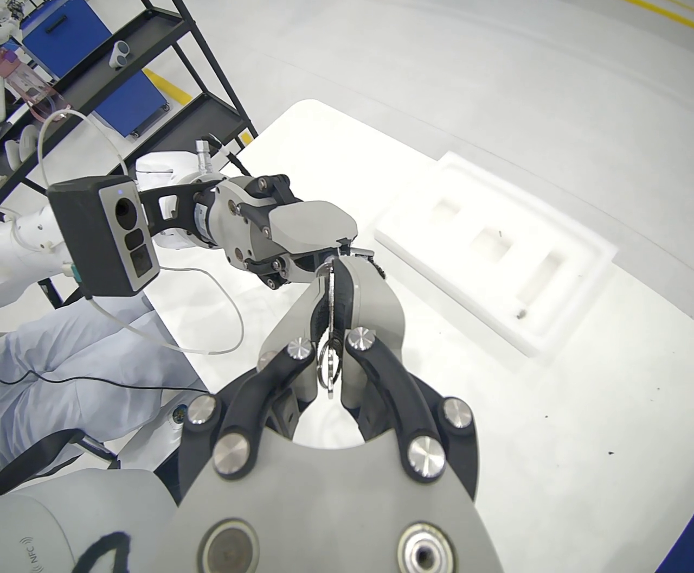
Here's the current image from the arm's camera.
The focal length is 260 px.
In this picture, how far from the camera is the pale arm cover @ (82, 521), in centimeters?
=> 24.9cm
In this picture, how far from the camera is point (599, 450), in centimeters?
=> 30.2cm
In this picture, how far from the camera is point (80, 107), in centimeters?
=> 64.2cm
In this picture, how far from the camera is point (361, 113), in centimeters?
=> 142.6cm
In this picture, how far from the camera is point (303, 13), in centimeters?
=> 195.4cm
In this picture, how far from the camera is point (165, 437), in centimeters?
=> 69.7cm
